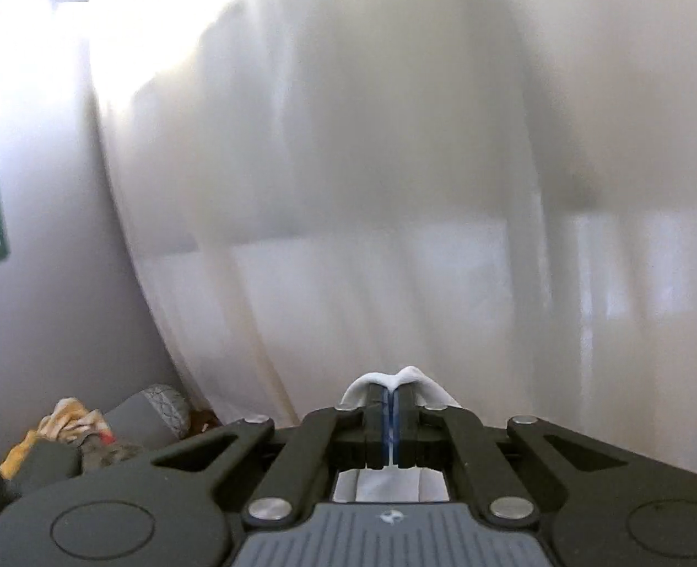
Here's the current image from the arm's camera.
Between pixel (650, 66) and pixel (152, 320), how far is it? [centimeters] It comes to 110.5 cm.
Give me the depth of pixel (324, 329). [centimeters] Estimated at 55.2 cm.
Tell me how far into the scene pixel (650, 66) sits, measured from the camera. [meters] Looks like 0.200 m.
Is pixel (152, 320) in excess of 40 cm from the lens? Yep.
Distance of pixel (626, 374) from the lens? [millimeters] Around 293 mm.
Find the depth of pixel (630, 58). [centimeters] 20.8 cm.
